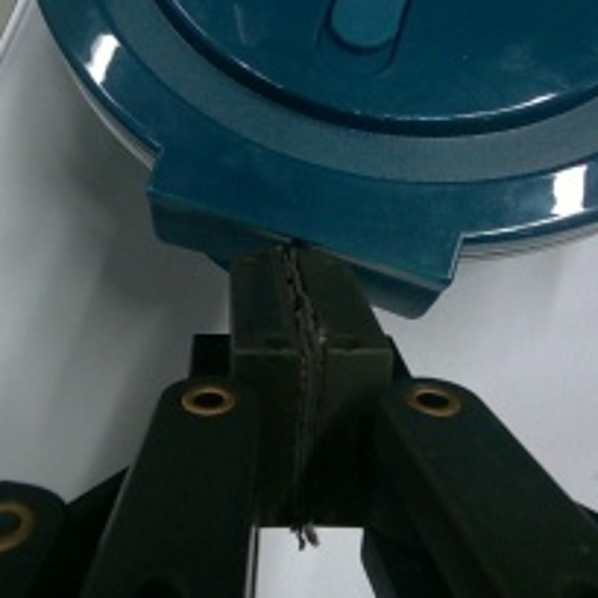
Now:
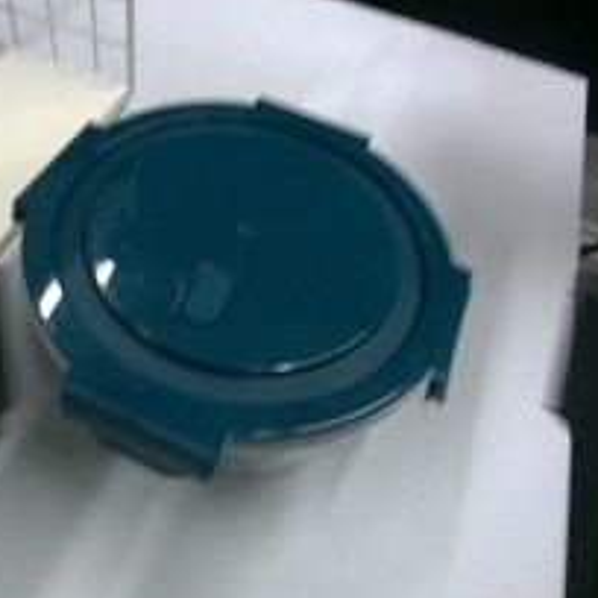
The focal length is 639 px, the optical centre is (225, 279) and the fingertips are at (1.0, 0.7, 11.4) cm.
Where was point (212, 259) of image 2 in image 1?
out of view
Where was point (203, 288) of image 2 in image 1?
out of view
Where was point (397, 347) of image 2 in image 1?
out of view
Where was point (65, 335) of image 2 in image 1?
[138, 107]
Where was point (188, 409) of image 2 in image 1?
[373, 207]
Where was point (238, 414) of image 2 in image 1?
[462, 203]
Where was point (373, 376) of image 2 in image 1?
out of view
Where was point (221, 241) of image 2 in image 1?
out of view
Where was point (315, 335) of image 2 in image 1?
[574, 39]
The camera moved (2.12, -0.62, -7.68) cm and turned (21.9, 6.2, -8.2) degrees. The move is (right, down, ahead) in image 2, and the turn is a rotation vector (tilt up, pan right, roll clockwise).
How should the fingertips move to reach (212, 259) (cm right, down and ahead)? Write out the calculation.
Same point in image 1: out of view, so can't triangulate
Depth by eye ~ 20.7 cm
Right of the camera = (x - centre x) * depth / focal length = (212 - 225) * 20.7 / 639 = -0.4 cm
Down from the camera = (y - centre y) * depth / focal length = (259 - 279) * 20.7 / 639 = -0.6 cm
Offset = (right, down, depth) - fingertips = (-0.4, -0.6, 20.7) - (1.0, 0.7, 11.4) = (-1.4, -1.3, 9.3) cm
Would closing now pinch that exact spot? no
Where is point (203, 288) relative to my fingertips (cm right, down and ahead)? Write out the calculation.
Same point in image 1: out of view, so can't triangulate
Depth by eye ~ 19.9 cm
Right of the camera = (x - centre x) * depth / focal length = (203 - 225) * 19.9 / 639 = -0.7 cm
Down from the camera = (y - centre y) * depth / focal length = (288 - 279) * 19.9 / 639 = 0.3 cm
Offset = (right, down, depth) - fingertips = (-0.7, 0.3, 19.9) - (1.0, 0.7, 11.4) = (-1.7, -0.4, 8.5) cm
Would closing now pinch that exact spot? no
